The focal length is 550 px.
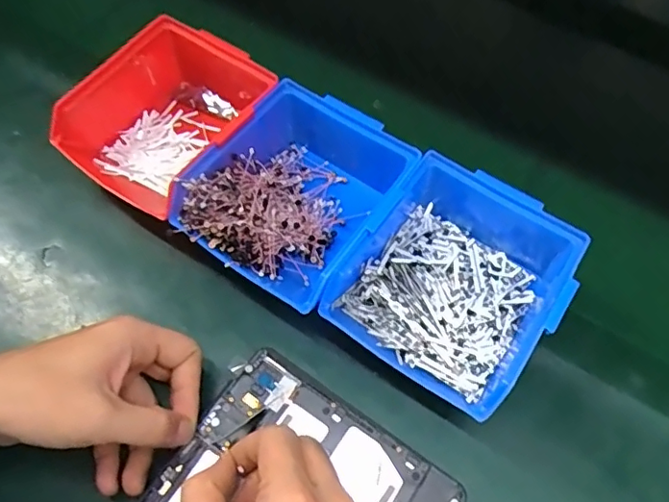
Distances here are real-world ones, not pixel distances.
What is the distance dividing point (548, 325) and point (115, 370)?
250mm

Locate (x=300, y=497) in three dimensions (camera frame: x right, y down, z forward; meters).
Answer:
(-0.015, 0.110, 0.246)

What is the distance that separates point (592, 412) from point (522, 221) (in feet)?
0.456

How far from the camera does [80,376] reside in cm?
29.9

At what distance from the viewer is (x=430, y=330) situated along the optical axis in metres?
0.362

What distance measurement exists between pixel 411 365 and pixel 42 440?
0.212m

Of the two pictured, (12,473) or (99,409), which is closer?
(99,409)

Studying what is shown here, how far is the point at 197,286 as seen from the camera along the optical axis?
40.7 cm

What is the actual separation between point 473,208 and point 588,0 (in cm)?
127.3

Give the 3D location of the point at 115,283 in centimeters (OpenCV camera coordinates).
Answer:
(-16.3, 2.4, 41.2)

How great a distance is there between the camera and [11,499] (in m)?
0.339

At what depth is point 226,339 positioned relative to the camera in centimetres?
39.6

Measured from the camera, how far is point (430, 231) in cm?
40.6

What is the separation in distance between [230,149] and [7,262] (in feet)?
0.635

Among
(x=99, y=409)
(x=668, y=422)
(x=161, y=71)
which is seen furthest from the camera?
(x=161, y=71)

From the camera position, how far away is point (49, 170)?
438 millimetres

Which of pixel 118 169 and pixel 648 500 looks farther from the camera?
pixel 118 169

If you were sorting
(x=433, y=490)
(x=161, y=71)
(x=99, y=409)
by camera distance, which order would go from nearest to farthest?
(x=99, y=409) → (x=433, y=490) → (x=161, y=71)

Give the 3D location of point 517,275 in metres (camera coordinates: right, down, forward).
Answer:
(0.132, 0.018, 0.399)

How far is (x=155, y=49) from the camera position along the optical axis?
0.444 metres

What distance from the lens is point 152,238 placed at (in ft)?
1.371

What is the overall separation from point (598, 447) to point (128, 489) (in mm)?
290
